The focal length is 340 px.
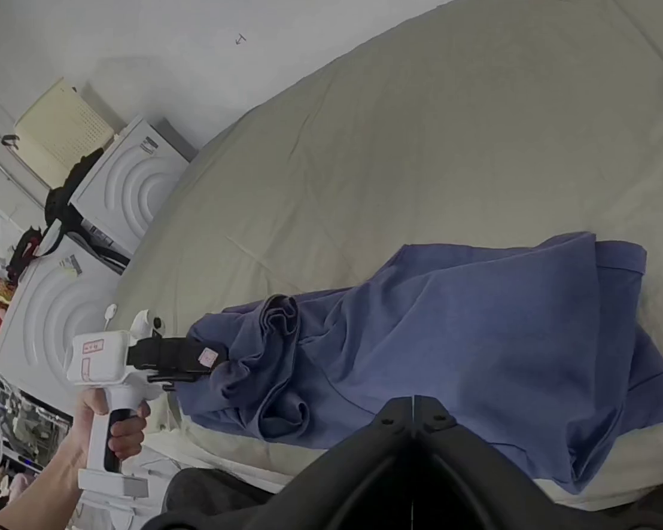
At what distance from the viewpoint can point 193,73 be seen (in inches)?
51.06

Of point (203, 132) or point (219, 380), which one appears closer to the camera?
point (219, 380)

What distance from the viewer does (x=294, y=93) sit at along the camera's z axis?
1004 mm

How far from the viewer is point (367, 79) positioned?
66.1cm

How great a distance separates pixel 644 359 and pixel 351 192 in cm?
36.1

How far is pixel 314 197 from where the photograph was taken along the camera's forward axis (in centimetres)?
47.4

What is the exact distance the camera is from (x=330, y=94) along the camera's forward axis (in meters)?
0.74

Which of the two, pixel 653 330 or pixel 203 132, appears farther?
pixel 203 132

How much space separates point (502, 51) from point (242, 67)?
3.764ft

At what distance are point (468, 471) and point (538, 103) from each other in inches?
15.12

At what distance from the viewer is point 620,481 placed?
0.384 ft

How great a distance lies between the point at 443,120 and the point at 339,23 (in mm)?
907

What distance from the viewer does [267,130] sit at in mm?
883

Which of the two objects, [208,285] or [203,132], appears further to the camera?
[203,132]

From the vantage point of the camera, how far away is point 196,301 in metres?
0.55

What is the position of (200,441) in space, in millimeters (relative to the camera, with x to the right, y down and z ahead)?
(-183, 228, 398)

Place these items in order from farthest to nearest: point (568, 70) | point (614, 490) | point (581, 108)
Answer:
point (568, 70), point (581, 108), point (614, 490)

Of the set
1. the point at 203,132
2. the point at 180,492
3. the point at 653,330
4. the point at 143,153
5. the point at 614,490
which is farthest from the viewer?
the point at 203,132

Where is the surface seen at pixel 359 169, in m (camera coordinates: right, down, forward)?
(0.034, -0.127, 0.442)

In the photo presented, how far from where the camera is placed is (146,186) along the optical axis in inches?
53.62

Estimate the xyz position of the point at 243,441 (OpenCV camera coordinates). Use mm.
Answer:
(-105, 190, 339)

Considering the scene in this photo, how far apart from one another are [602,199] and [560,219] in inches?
1.57

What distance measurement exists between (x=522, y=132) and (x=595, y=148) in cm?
8.4
